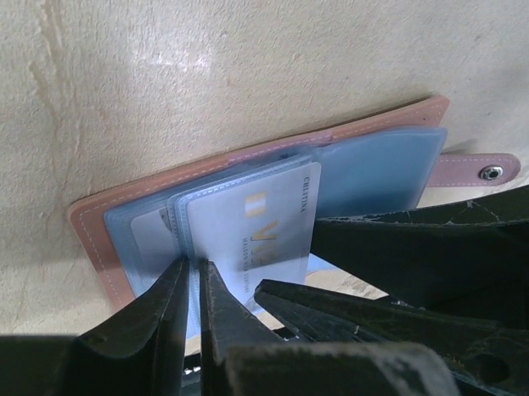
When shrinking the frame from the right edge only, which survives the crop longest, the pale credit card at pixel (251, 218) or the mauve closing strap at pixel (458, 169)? The pale credit card
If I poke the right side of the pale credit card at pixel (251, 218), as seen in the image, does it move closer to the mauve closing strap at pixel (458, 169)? No
